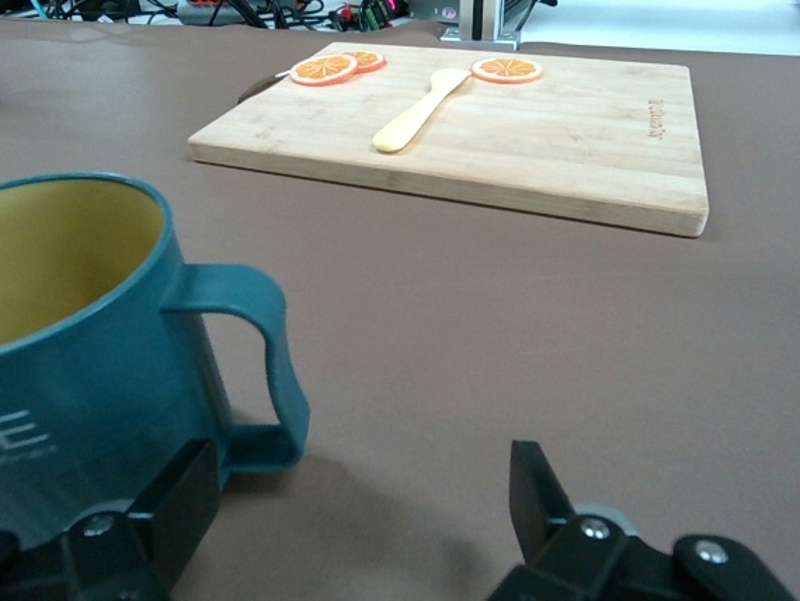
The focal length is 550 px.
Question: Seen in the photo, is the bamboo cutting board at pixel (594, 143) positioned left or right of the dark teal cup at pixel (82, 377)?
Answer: Right

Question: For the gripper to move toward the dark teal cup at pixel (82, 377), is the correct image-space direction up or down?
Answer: Up

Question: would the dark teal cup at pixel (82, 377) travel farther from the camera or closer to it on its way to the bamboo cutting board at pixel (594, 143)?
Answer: Farther

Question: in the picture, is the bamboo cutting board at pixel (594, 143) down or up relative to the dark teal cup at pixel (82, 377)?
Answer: Up

